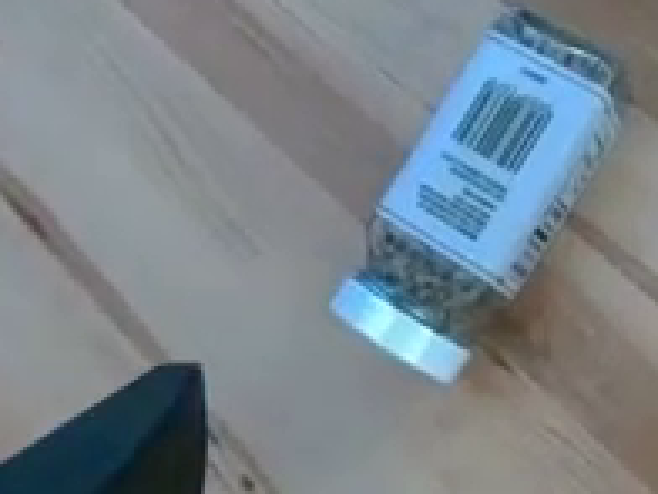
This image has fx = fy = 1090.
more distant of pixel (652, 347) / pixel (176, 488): pixel (652, 347)
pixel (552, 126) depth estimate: 30.8cm
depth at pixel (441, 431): 35.0cm
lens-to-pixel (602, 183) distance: 34.3cm
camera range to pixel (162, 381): 10.2cm
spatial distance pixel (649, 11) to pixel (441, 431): 15.1cm
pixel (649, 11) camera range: 34.5cm
